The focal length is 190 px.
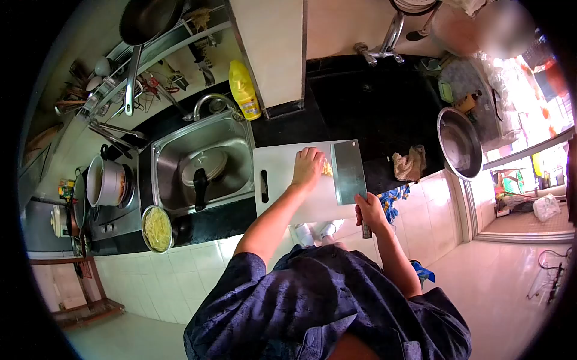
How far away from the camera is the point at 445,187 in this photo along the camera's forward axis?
128.2 cm

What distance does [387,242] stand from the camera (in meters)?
0.409

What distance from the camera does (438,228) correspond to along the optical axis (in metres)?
1.227

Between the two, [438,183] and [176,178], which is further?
[438,183]

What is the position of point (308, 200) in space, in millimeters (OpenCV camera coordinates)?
(28, 68, 596)

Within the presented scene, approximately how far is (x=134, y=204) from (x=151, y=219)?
0.667 ft

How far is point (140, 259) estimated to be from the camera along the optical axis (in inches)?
45.55

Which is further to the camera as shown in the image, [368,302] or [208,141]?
[208,141]

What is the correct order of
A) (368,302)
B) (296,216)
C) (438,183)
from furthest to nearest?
(438,183) > (296,216) > (368,302)

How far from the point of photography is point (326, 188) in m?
0.598

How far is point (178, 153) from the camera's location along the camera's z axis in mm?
775

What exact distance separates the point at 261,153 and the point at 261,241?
0.340 m

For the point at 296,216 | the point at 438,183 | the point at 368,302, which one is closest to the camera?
the point at 368,302

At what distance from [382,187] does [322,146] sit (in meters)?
0.270

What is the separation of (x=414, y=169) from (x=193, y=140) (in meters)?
0.981

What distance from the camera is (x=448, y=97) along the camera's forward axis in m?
0.626

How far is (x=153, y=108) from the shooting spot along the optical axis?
1.680ft

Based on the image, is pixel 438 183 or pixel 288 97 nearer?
pixel 288 97

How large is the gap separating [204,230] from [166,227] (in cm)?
15.4

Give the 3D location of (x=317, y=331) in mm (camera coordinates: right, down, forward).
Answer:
(20, 169, 152)

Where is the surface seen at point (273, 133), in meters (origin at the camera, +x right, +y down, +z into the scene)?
(-0.107, -0.186, 0.718)

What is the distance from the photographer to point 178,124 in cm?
78.8

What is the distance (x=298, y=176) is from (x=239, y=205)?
24.5cm
